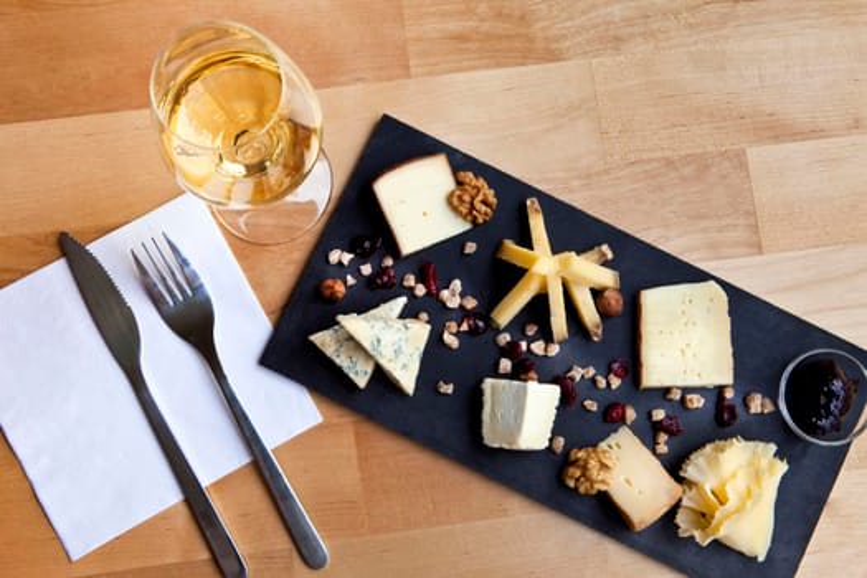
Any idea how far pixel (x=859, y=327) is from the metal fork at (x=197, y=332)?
Straight line: 36.4 centimeters.

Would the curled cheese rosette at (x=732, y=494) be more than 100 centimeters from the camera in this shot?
No.

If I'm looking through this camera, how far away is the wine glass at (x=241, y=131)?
Depth: 69.4 centimeters.

